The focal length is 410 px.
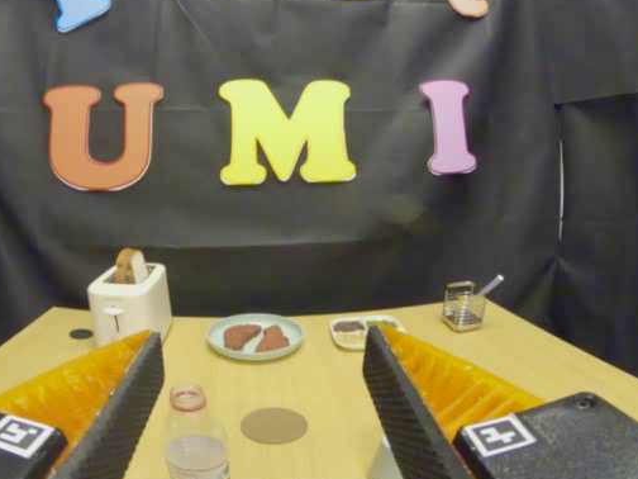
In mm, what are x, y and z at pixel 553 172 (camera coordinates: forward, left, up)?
(1145, -768, 203)

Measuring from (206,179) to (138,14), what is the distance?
0.552 metres

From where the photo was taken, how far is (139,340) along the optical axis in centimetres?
13.9

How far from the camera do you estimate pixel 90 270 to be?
939mm

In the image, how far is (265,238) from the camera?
1.024m

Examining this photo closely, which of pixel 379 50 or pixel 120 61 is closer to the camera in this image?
pixel 120 61

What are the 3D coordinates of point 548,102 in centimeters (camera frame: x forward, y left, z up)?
(110.0, -76.9, 46.0)

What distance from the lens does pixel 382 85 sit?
102.2 cm

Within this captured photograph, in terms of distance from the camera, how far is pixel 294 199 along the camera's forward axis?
3.362ft

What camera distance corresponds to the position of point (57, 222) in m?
0.897

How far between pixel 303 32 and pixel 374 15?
22.5 cm

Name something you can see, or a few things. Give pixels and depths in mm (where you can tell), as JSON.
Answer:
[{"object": "wire holder", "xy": [463, 306]}, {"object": "small dish", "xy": [355, 330], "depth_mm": 908}, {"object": "pale cup", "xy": [385, 465], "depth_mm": 363}, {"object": "plate", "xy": [255, 336], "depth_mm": 863}, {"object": "small clear bottle", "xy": [198, 465]}, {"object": "white toaster", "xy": [129, 300], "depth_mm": 706}]

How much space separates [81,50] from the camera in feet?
2.699

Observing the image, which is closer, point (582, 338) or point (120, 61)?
point (120, 61)

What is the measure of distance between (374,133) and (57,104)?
2.780ft

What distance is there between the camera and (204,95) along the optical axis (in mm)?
930

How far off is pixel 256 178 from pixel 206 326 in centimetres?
43.6
